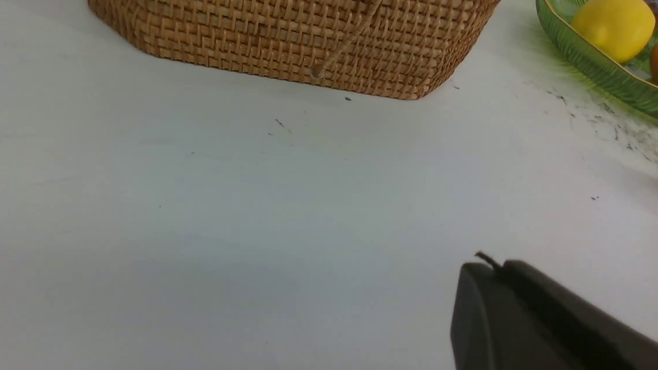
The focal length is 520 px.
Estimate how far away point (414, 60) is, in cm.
32.7
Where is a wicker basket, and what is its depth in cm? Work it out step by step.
Location: (359, 22)
Opposite edges: (110, 25), (484, 25)
Apparent size = 484 - 110 = 374 px
Physical size ≈ 22.7 cm
Depth = focal length · physical size / apparent size = 520 · 22.7 / 374 = 31.6 cm
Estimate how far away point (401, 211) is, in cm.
29.7
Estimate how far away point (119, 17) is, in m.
0.310
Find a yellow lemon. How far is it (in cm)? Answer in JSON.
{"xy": [615, 19], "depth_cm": 46.0}
